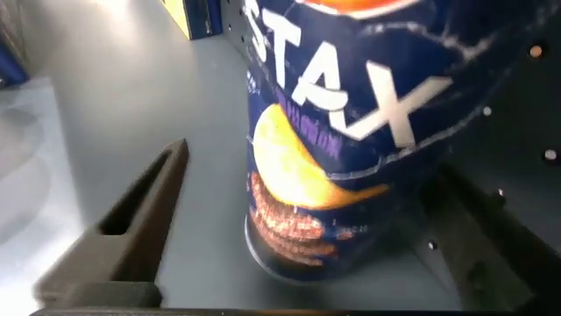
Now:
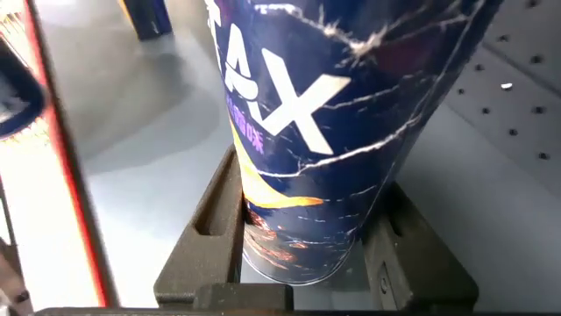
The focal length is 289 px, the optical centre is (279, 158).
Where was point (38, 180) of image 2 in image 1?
out of view
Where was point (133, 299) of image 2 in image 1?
out of view
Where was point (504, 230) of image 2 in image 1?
out of view
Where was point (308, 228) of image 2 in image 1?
on the gripper
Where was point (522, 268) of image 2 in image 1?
out of view
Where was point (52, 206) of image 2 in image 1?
out of view
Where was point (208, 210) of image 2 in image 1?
on the gripper
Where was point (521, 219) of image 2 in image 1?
out of view
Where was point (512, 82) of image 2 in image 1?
hidden
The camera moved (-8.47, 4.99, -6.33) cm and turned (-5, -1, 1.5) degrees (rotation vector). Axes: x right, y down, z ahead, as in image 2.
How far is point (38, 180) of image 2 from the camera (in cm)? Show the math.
Same point in image 1: out of view, so can't triangulate
Depth ≈ 21.2 cm
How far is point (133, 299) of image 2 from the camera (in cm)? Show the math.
Same point in image 1: out of view, so can't triangulate
Depth ≈ 17.0 cm
